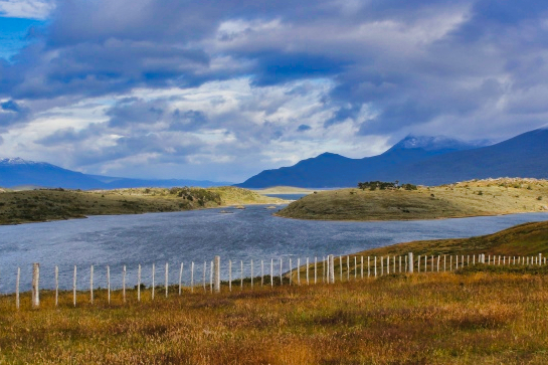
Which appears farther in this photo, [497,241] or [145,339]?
[497,241]

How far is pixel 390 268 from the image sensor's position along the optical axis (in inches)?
2158

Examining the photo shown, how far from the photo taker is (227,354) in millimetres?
12275

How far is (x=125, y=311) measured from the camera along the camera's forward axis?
2237 cm

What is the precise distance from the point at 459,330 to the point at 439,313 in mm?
2295

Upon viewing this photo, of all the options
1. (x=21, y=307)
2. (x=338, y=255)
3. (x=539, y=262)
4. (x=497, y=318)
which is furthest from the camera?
(x=338, y=255)

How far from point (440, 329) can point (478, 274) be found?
734 inches

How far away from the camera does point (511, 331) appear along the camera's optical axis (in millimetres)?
14459

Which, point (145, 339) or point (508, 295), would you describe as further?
point (508, 295)

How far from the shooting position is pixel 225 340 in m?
14.1

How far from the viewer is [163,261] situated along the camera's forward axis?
70.8m

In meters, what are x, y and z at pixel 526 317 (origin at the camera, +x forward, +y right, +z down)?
(16.30, 8.14, 4.37)

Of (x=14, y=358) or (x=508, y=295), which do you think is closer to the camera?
(x=14, y=358)

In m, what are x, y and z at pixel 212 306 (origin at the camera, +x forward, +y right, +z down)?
(22.86, -2.84, 5.73)

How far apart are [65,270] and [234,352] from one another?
186 ft

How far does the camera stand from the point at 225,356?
1213 cm

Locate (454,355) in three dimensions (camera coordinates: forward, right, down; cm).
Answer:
(1255, 452, 434)

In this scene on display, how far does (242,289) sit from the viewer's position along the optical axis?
33583 mm

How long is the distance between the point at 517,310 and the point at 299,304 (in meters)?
8.53

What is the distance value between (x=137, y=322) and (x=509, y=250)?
49396mm

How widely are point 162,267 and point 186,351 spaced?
176 feet

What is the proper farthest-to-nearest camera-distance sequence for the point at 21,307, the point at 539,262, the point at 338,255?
the point at 338,255 > the point at 539,262 > the point at 21,307

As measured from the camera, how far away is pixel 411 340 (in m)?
13.8
